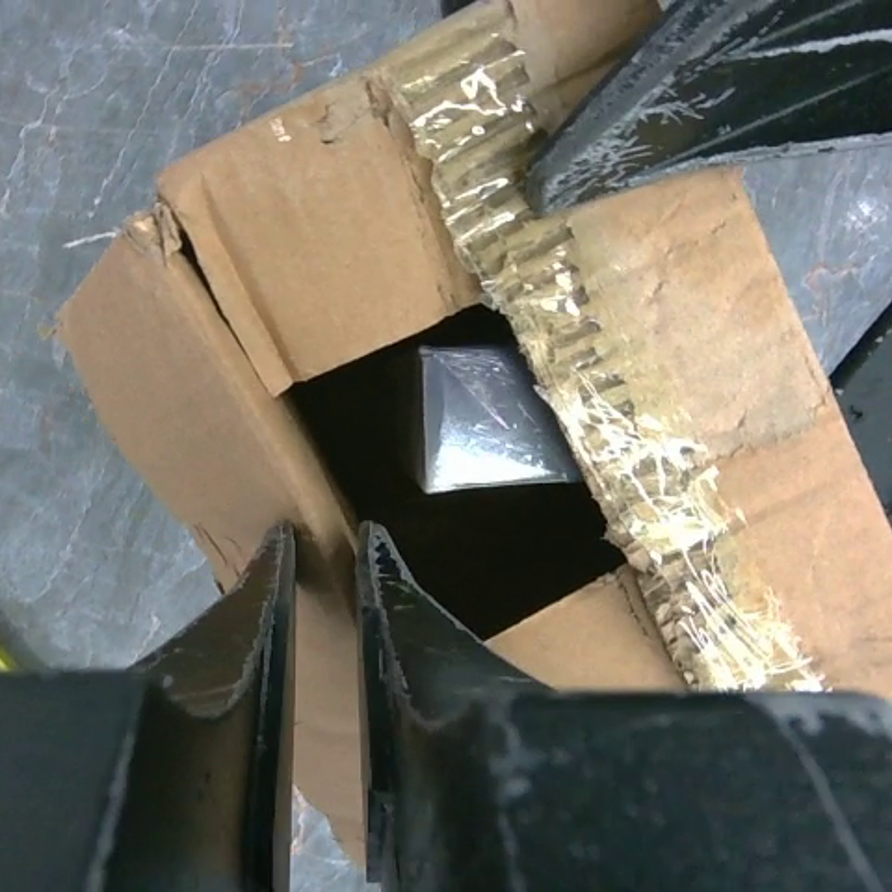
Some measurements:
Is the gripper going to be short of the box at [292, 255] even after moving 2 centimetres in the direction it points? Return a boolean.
true
